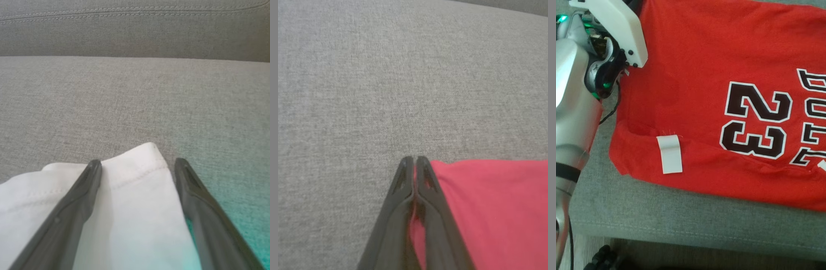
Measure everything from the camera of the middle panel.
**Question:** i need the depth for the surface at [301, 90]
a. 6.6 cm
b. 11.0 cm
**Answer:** b. 11.0 cm

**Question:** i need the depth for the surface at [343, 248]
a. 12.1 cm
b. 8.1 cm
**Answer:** b. 8.1 cm

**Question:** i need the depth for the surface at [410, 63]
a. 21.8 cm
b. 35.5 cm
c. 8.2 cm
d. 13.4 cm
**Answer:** d. 13.4 cm

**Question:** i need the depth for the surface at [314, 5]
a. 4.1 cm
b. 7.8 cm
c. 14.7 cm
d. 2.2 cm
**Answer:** c. 14.7 cm

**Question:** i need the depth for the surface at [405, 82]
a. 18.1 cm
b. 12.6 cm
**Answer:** b. 12.6 cm

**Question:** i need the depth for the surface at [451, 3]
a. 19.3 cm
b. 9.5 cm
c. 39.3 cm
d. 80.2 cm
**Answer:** a. 19.3 cm

